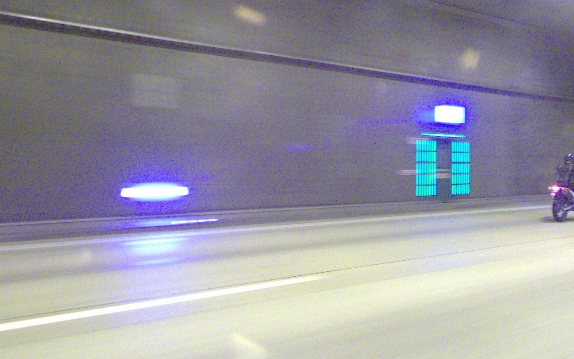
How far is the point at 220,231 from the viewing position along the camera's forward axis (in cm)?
837

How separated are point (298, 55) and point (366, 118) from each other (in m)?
3.03

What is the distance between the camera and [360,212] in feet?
38.5

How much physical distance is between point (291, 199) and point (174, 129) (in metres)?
3.68

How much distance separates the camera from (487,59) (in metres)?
16.6

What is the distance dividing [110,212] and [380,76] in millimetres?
8794

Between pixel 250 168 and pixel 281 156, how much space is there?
0.98m

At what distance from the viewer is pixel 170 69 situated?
972cm

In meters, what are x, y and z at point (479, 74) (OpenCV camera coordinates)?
(7.06, -3.73, 16.41)

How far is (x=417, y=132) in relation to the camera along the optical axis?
14.5 m

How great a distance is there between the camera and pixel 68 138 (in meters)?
8.56

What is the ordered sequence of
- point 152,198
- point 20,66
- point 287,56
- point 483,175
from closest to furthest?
point 20,66, point 152,198, point 287,56, point 483,175

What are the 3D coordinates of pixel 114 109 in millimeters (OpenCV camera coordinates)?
(-3701, -1445, 9048)

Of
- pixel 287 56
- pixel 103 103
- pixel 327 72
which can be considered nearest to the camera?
pixel 103 103

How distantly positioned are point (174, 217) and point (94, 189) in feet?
5.77

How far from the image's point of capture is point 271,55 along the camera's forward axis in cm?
1123

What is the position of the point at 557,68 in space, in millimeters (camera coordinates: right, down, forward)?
(11743, -4640, 19588)

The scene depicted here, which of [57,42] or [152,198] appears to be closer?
[57,42]

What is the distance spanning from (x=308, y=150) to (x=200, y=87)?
11.5ft

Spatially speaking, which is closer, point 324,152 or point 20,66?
point 20,66

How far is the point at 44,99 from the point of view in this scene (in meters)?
8.30

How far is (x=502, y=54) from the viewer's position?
1713 cm

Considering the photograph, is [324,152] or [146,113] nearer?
[146,113]
